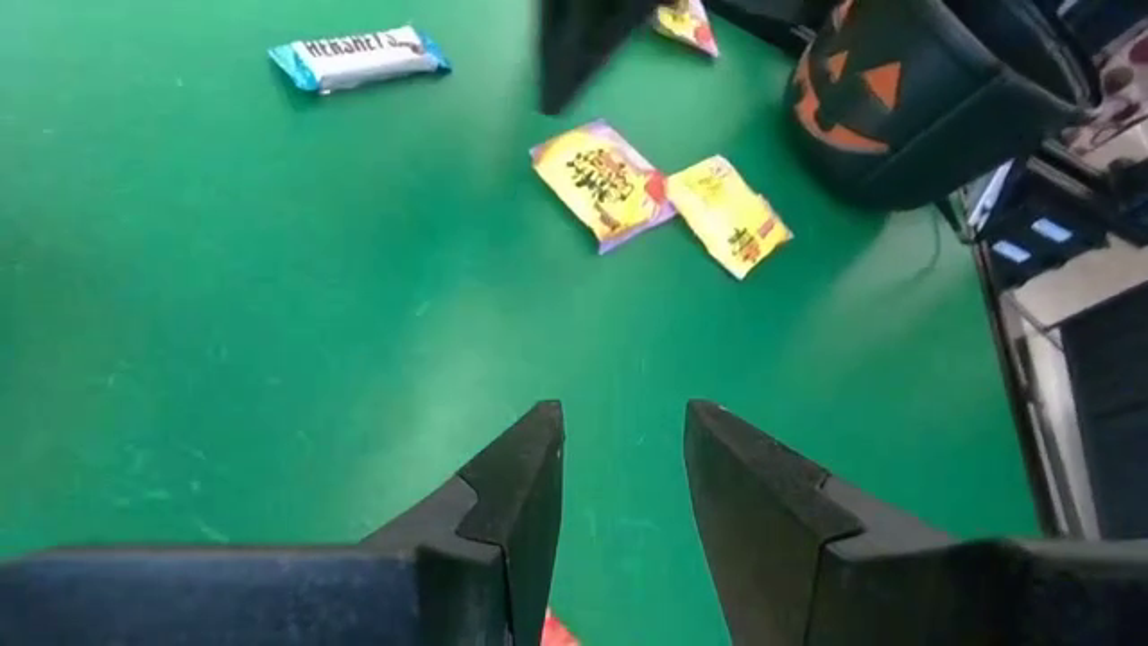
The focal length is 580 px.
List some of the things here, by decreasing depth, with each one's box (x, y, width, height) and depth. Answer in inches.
- yellow candy packet: [667, 156, 126, 124]; 14.7 in
- black pumpkin bucket: [786, 0, 315, 210]; 14.3 in
- yellow candy packet: [531, 120, 143, 133]; 13.5 in
- blue white candy bar: [269, 25, 181, 68]; 12.0 in

